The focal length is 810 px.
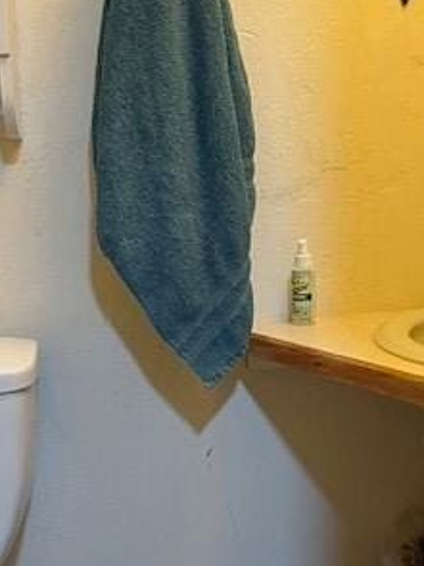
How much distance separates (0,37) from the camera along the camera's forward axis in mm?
1241

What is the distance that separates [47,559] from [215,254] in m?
0.69

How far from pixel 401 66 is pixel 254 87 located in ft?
0.91

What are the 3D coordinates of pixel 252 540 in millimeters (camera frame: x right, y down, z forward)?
(80, 514, 1591)

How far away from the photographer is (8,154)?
55.2 inches

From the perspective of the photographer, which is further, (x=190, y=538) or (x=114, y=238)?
(x=190, y=538)

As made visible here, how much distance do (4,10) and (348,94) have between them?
2.03ft

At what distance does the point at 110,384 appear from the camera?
1.50m

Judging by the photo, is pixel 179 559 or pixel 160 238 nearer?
pixel 160 238

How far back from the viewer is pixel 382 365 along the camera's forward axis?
3.92ft

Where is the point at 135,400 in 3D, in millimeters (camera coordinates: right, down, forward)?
(-145, 221, 1508)

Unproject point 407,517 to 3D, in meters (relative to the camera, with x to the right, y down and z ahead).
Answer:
(0.40, 0.48, 1.65)

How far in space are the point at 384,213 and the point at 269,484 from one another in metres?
0.57

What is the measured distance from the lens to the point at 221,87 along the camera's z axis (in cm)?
131

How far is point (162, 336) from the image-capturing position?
137cm

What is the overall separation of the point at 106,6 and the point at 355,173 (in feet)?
1.77

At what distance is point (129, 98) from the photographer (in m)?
1.30

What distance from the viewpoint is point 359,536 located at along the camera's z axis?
1634mm

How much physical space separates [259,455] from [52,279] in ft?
1.74

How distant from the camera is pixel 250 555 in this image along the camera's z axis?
62.8 inches
